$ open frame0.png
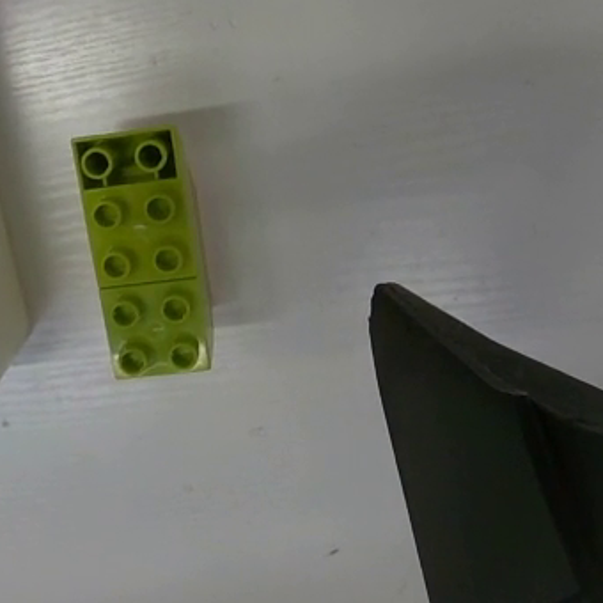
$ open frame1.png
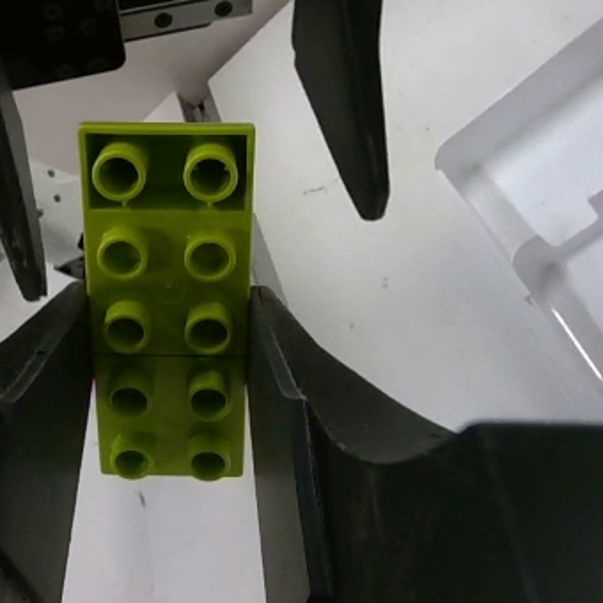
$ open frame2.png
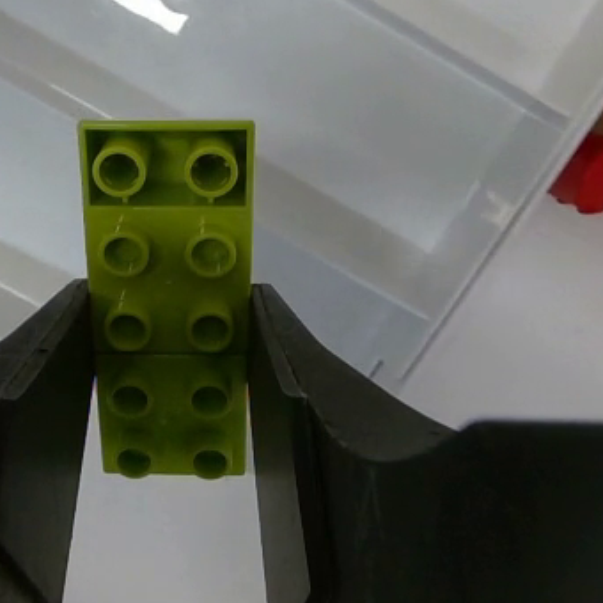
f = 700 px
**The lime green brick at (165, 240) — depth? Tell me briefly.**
It's roughly 5.1 inches from the lens.

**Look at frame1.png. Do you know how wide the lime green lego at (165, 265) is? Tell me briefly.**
1.2 inches, roughly.

